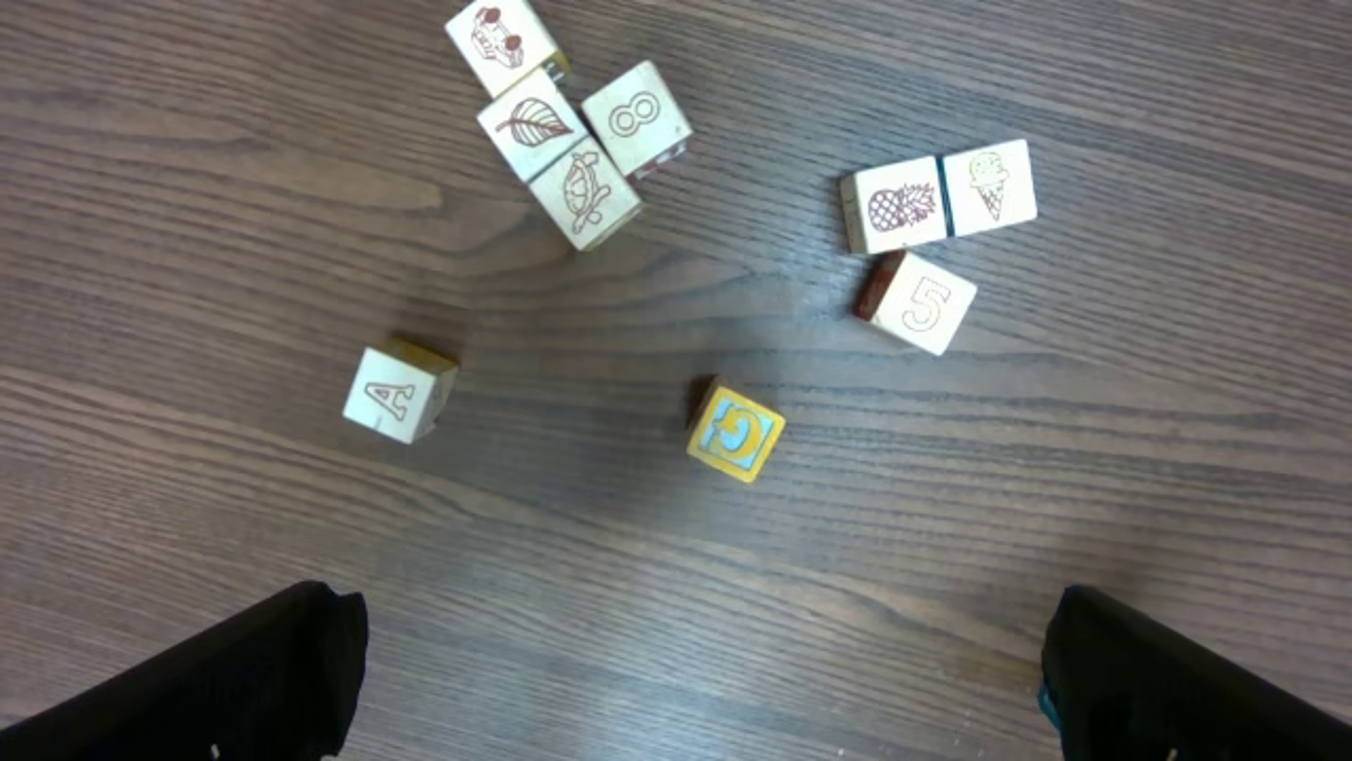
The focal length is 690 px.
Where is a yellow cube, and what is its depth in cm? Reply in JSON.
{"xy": [740, 425], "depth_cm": 26.5}
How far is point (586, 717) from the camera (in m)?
0.32
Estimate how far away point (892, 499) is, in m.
0.30
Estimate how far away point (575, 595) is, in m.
0.31
